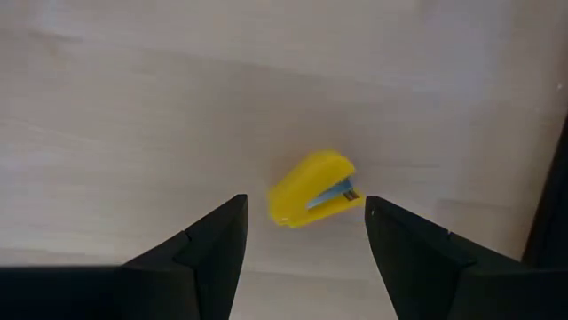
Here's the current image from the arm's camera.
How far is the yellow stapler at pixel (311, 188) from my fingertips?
~0.4 in
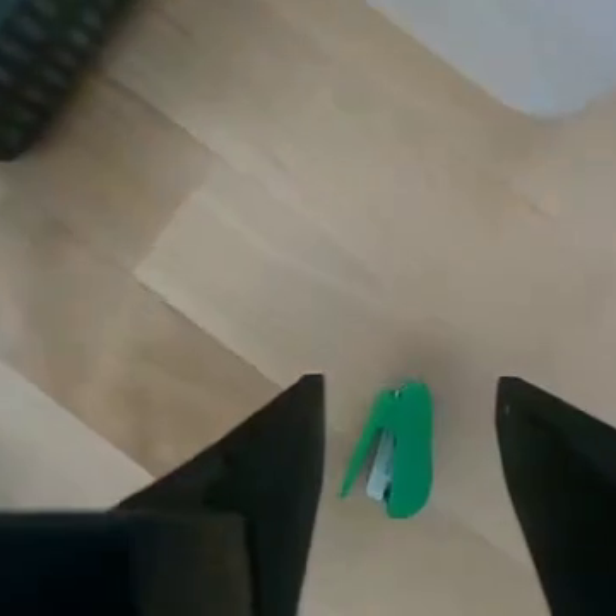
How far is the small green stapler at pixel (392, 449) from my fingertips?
~2.6 in
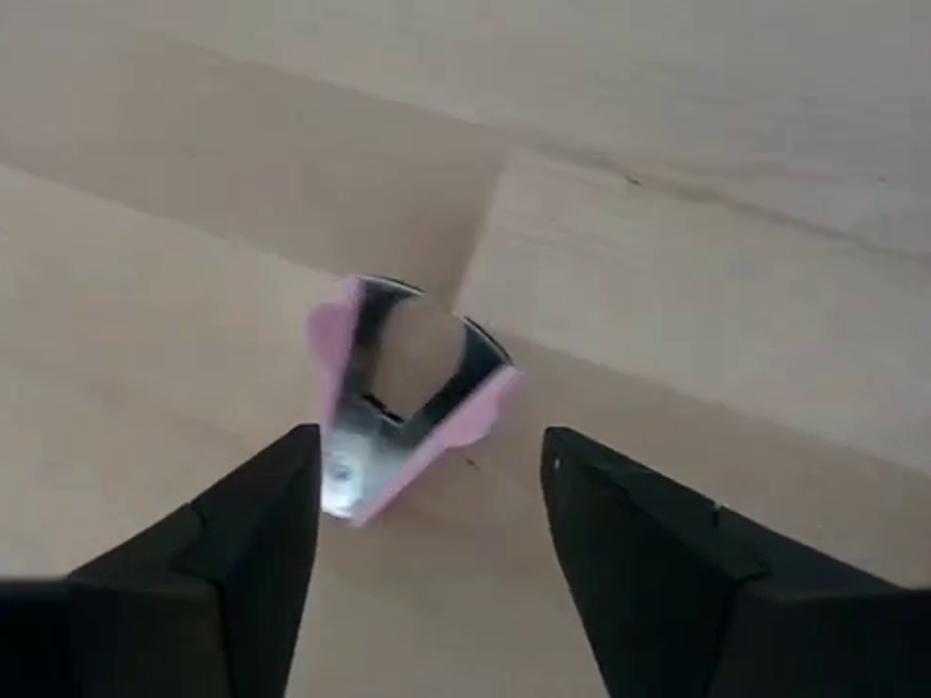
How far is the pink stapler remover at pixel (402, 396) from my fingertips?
~1.5 in
